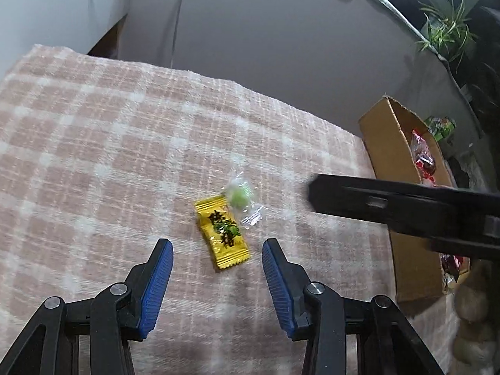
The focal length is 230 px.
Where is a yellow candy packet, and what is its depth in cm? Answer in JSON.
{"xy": [220, 229], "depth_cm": 14.9}
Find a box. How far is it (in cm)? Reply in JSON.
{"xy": [388, 124], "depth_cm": 22.2}
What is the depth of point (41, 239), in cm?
11.4
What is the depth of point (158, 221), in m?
0.146
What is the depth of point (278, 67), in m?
0.598
